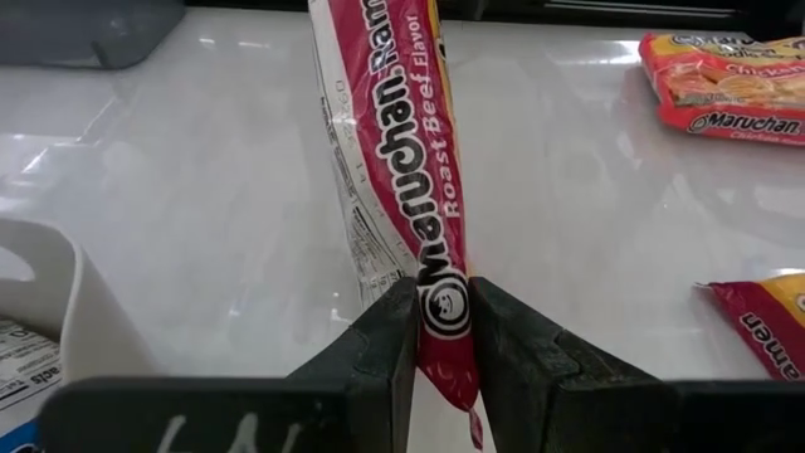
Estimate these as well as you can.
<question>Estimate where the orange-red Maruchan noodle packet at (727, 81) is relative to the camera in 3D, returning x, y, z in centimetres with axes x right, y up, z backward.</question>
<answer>(21.4, 9.9, -26.7)</answer>
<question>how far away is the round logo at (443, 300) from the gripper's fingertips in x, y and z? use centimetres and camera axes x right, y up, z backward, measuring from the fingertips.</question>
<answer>(-0.1, 0.3, 1.4)</answer>
